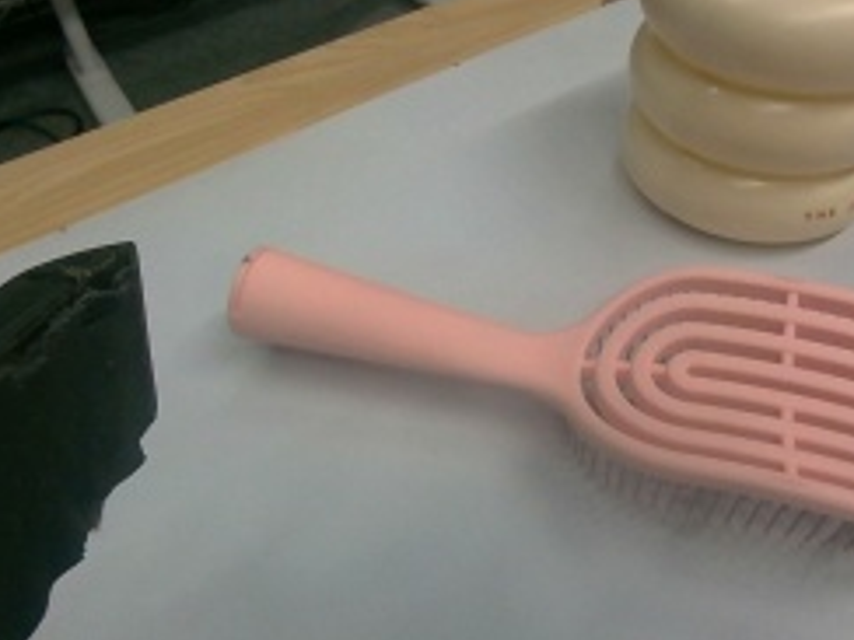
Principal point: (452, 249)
Give me the signed offset of the pink slotted plastic hairbrush from the camera along each of the axes x right, y down, z forward, in mm.
(74, 36, 208)
If the camera's axes are x right, y down, z forward, what are the coordinates of the handle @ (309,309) relative to the camera, in mm?
(-44, 18, 234)
